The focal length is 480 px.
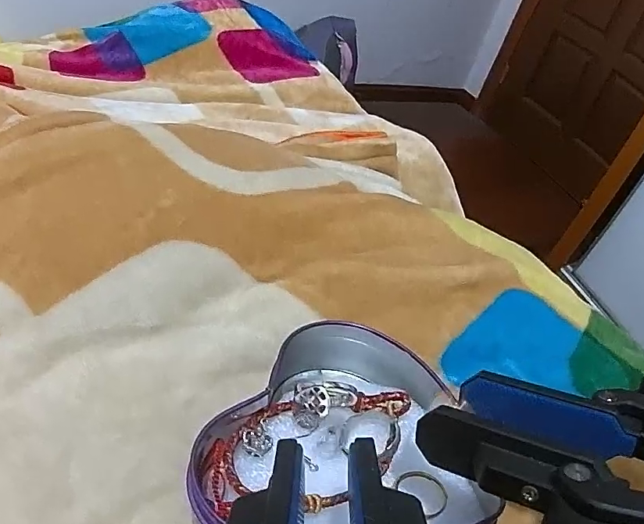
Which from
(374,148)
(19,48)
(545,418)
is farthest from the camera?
(19,48)

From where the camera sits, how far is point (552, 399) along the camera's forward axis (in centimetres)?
12.8

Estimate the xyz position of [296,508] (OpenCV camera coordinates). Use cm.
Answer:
(-0.5, 4.8, 8.5)

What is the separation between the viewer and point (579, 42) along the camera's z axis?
152.2 cm

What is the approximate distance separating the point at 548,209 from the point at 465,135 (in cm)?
47.4

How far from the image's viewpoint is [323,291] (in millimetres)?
231

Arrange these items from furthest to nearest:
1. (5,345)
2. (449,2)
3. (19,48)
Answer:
(449,2)
(19,48)
(5,345)

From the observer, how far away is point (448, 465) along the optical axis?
0.394ft

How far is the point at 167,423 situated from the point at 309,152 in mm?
290

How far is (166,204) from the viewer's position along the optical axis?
231mm

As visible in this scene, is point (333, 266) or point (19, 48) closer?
point (333, 266)

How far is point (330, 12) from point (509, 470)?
161.2 cm

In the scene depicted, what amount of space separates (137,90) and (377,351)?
0.460 meters

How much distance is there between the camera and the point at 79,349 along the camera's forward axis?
17.7 centimetres

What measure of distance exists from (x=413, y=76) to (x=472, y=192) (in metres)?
0.628

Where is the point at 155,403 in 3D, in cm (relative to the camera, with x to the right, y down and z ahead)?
(-6.5, 5.3, 17.2)

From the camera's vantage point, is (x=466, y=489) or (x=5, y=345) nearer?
(x=466, y=489)

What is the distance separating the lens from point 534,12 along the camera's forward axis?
165.8 cm

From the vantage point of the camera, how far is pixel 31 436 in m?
0.145

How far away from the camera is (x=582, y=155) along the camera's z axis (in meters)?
1.635

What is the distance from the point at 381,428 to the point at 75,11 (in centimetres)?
130.3

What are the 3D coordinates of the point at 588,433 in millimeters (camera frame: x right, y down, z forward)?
(79, 48, 119)

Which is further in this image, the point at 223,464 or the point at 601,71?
the point at 601,71
